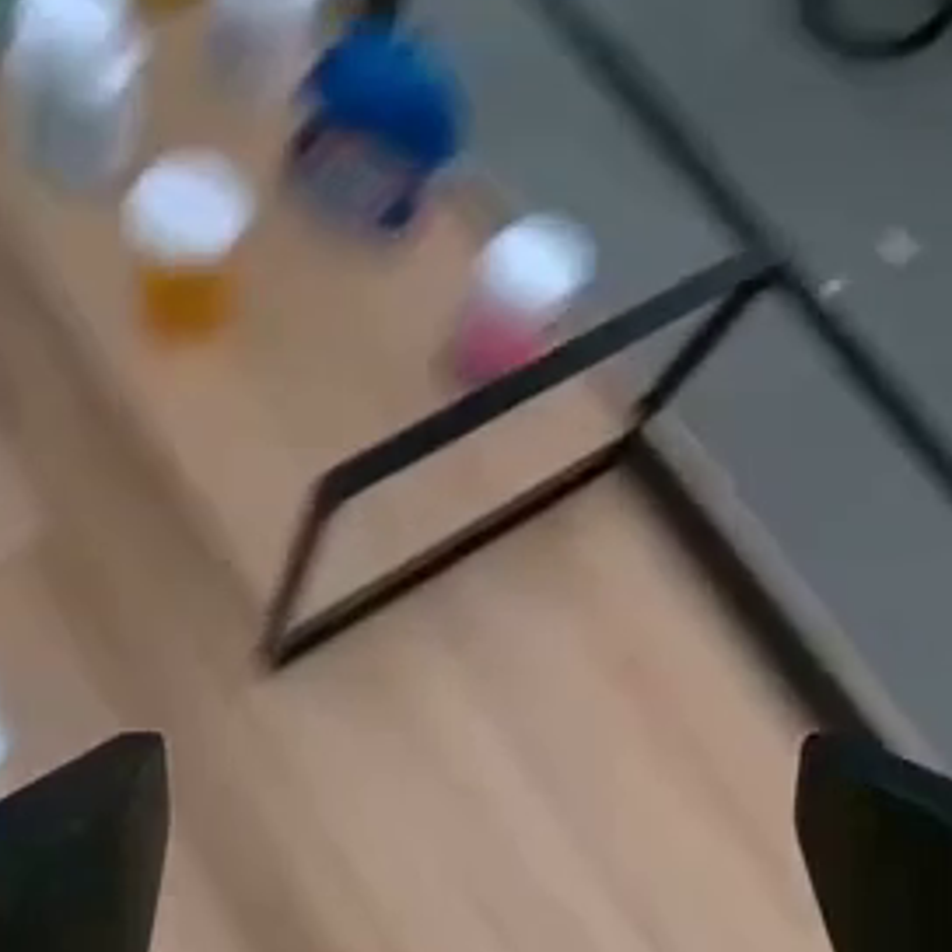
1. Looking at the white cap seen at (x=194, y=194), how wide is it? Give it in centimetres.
5 centimetres
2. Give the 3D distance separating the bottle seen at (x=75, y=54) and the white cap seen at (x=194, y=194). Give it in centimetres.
8 centimetres
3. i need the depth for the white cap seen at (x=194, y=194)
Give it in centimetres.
45 centimetres
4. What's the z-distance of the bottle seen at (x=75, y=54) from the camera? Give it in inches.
18 inches
